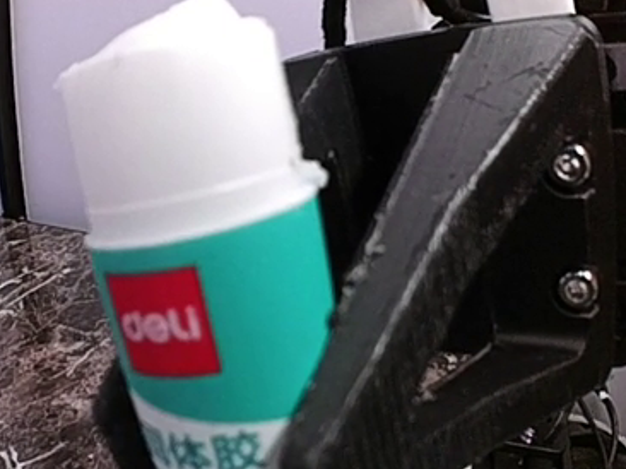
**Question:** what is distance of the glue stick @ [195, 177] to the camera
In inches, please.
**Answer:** 2in

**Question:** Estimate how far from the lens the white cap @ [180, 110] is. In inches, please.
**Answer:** 2in

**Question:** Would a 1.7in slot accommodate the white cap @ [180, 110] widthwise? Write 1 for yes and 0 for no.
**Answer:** 1

